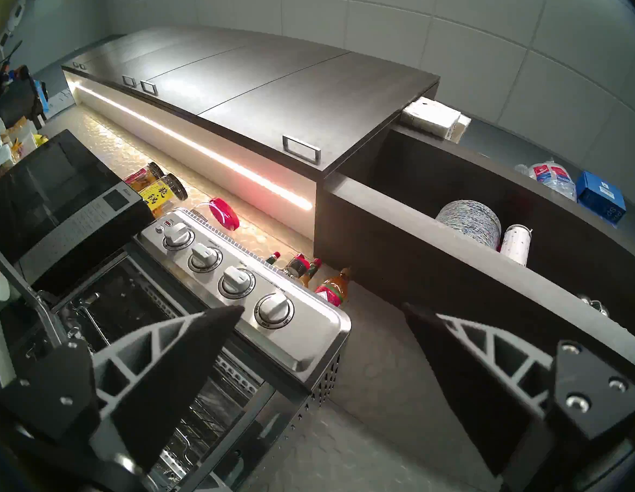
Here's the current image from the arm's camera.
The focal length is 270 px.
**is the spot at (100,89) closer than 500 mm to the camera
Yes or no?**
No

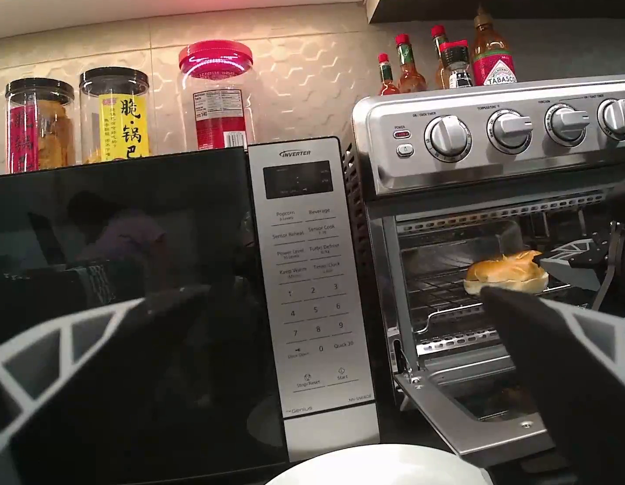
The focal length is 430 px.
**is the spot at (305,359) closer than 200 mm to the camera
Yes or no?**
No

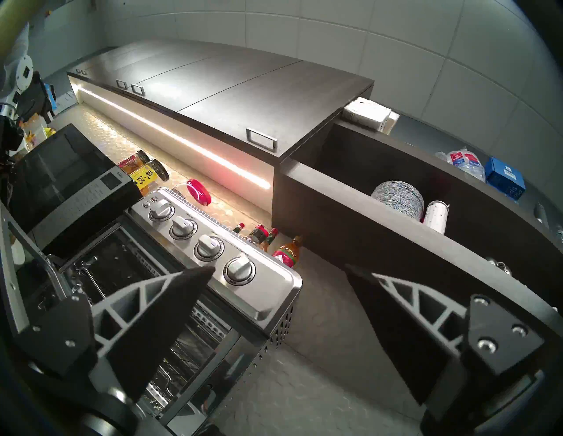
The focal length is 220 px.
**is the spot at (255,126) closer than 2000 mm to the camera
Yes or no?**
Yes

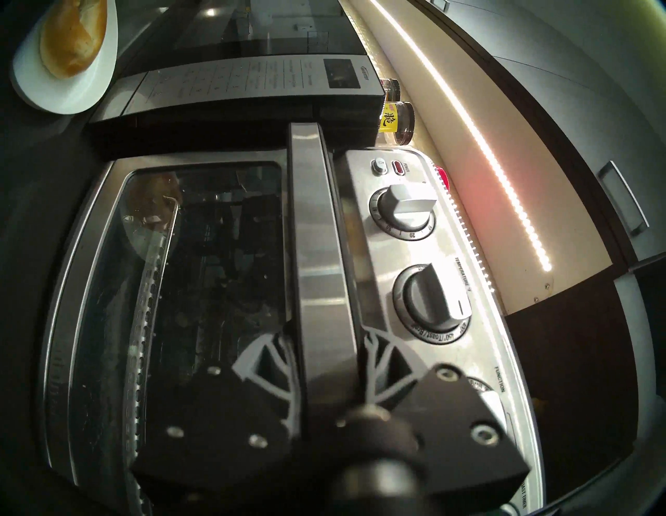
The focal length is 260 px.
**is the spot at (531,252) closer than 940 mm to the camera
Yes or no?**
Yes

